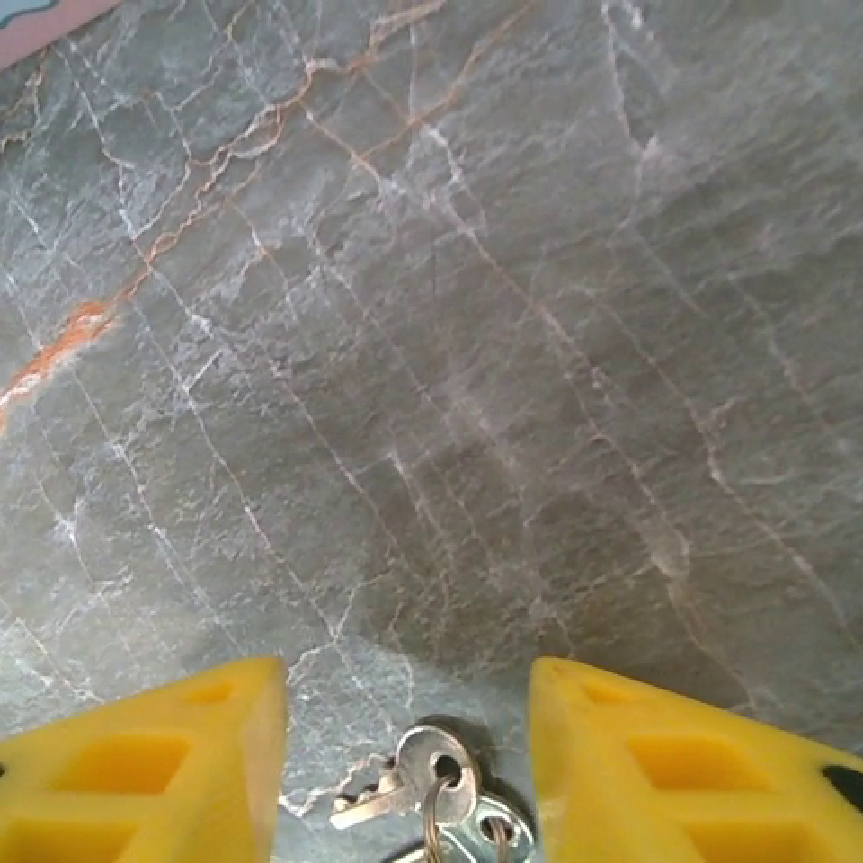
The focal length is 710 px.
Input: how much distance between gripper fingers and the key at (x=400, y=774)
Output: From the end effector fingertips to the key at (x=400, y=774) it is 0.021 meters.
